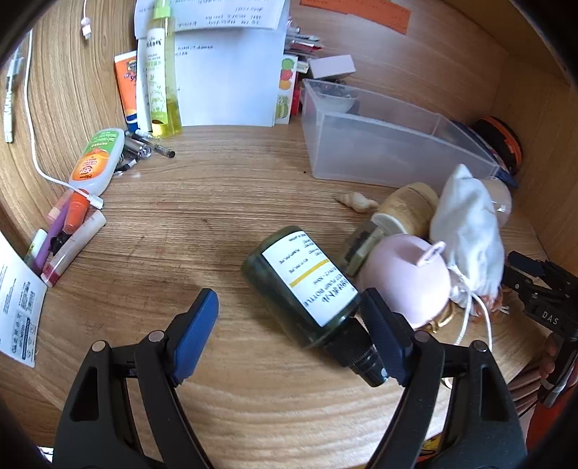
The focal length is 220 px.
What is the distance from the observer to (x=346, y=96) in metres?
0.282

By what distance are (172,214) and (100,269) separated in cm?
7.8

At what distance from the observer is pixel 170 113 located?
23.4cm

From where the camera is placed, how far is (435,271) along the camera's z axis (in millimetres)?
108

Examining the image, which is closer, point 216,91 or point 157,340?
point 157,340

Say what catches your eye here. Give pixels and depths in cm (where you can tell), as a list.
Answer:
- tabletop (217, 202): 18.1 cm
- clear bin (379, 152)
- pink ball (405, 278): 10.7 cm
- dark green bottle (303, 285): 9.9 cm
- small white bowl (336, 103): 29.5 cm

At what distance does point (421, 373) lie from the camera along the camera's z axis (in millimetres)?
50

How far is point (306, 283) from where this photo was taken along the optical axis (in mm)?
100

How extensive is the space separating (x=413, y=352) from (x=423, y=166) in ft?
0.704

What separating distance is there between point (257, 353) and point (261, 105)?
0.974ft

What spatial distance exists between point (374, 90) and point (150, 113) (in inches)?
15.93

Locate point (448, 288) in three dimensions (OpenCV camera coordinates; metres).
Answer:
(0.098, 0.033, 0.108)

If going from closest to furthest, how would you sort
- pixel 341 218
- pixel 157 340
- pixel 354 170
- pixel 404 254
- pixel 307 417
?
1. pixel 157 340
2. pixel 307 417
3. pixel 404 254
4. pixel 341 218
5. pixel 354 170

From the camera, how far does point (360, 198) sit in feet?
0.612

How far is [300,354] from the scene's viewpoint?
0.367 ft

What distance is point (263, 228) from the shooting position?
0.553 ft

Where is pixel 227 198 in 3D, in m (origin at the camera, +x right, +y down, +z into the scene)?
(-0.053, -0.031, 0.186)

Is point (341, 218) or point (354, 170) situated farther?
point (354, 170)
